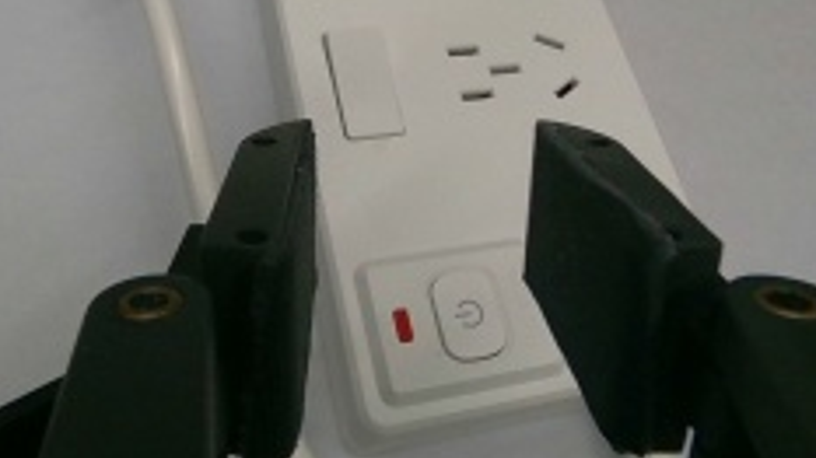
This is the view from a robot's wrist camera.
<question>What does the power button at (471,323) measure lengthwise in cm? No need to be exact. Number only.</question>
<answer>2</answer>
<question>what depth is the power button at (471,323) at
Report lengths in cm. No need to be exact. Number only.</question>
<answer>15</answer>
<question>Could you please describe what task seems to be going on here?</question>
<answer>The open gripper seems to be positioned over a power strip, perhaps to press its switch.</answer>
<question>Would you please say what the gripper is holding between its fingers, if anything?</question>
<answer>Nothing</answer>
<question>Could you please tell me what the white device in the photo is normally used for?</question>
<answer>Supplying power to plugged-in devices</answer>
